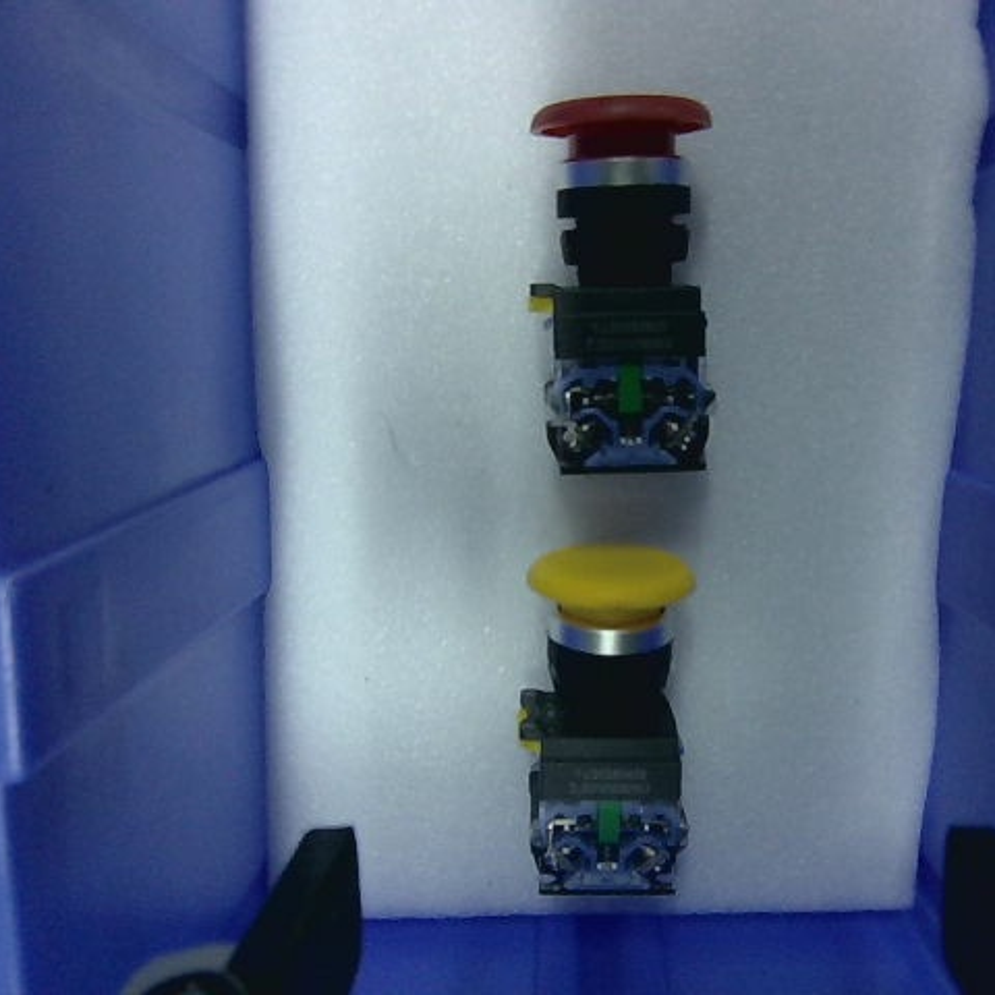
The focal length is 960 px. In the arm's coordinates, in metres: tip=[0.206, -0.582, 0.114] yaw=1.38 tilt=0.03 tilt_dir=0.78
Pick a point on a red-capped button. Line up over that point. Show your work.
Red-capped button: pixel (629, 123)
Going straight down, the gripper lands at: (635, 720)
Error right in the picture ≈ 0.000 m
Error up in the picture ≈ 0.128 m
Picture right, in the arm's axes = (cos(yaw), sin(yaw)) = (cos(1.38), sin(1.38)) = (0.190, 0.982)
Picture up, in the arm's axes = (-sin(yaw), cos(yaw)) = (-0.982, 0.190)
Move = error right * picture right + error up * picture up = 0.000 * (0.190, 0.982) + 0.128 * (-0.982, 0.190) = (-0.126, 0.024) m
Goal = tip + move = (0.206, -0.582) + (-0.126, 0.024) = (0.080, -0.558) m
Length of the move = sqrt((-0.126)^2 + 0.024^2) = 0.128 m
Lined up to begin with (within 0.02 m)? 0.128 >= 0.02, so no
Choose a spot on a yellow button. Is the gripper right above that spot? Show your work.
Yellow button: pixel (602, 585)
Going straight down, the gripper lands at: (635, 720)
Error right in the picture ≈ -0.007 m
Error up in the picture ≈ 0.032 m
Picture right, in the arm's axes = (cos(yaw), sin(yaw)) = (cos(1.38), sin(1.38)) = (0.190, 0.982)
Picture up, in the arm's axes = (-sin(yaw), cos(yaw)) = (-0.982, 0.190)
Move = error right * picture right + error up * picture up = -0.007 * (0.190, 0.982) + 0.032 * (-0.982, 0.190) = (-0.033, -0.001) m
Goal = tip + move = (0.206, -0.582) + (-0.033, -0.001) = (0.173, -0.583) m
Length of the move = sqrt((-0.033)^2 + (-0.001)^2) = 0.033 m
Lined up (within 0.02 m)? 0.033 >= 0.02, so no
